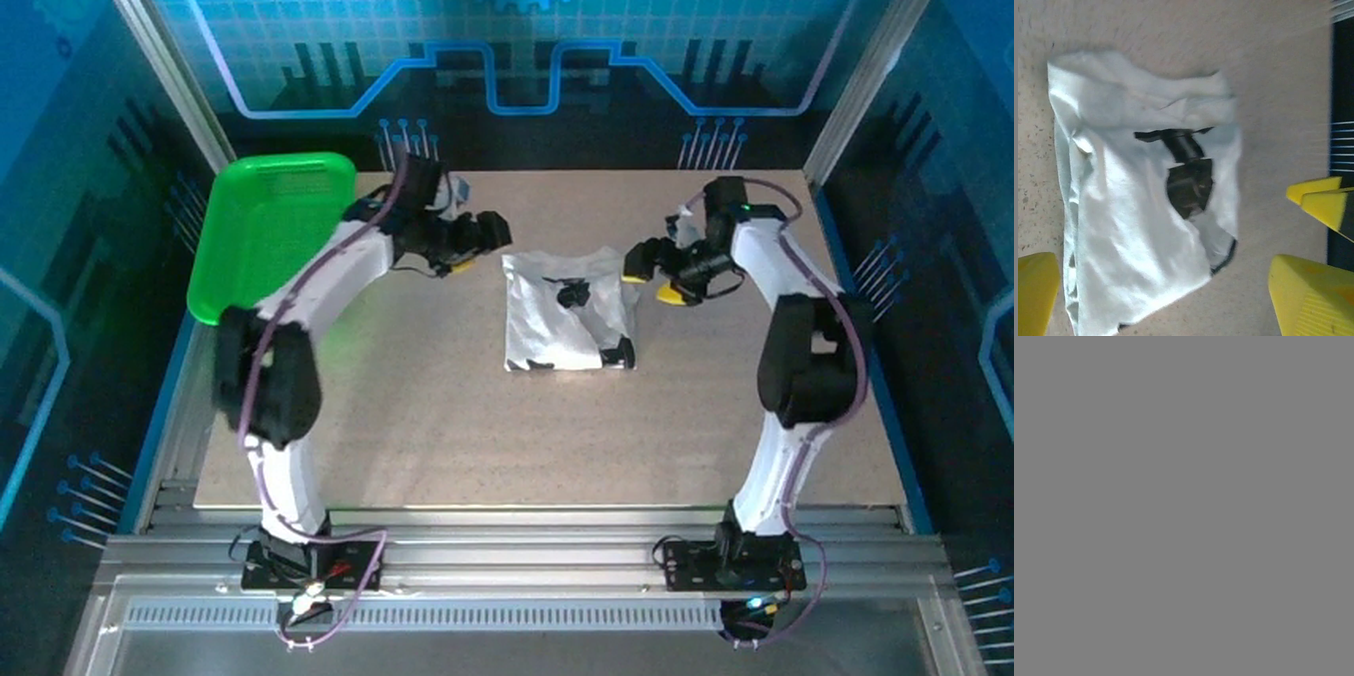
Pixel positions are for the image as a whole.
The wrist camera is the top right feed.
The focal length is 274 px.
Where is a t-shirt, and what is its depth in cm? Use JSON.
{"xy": [1139, 224], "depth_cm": 23.2}
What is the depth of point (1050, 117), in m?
0.23
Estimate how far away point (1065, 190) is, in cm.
23.6
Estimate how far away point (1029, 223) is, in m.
0.22
